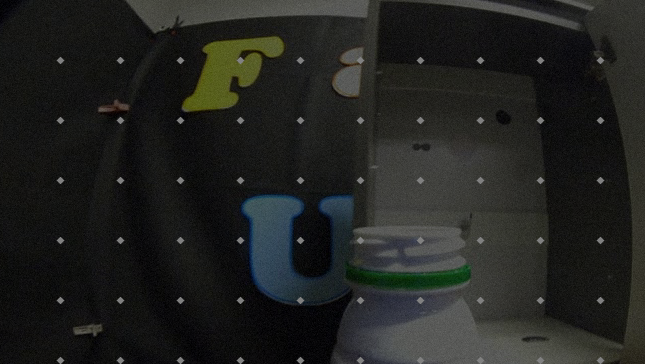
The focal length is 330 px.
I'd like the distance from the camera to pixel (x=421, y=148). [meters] That's 0.612 m.
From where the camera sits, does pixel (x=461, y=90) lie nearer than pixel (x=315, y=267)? Yes.
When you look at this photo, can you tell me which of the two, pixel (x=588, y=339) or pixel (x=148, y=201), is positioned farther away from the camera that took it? My answer is pixel (x=148, y=201).
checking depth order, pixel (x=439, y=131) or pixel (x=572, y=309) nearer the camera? Pixel (x=572, y=309), by the look of it.
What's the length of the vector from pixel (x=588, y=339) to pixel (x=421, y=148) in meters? That's roughly 0.495 m.
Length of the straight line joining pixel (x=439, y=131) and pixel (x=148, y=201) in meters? ~0.781 m
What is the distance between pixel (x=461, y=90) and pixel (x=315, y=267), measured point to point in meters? Roughly 0.569 m.
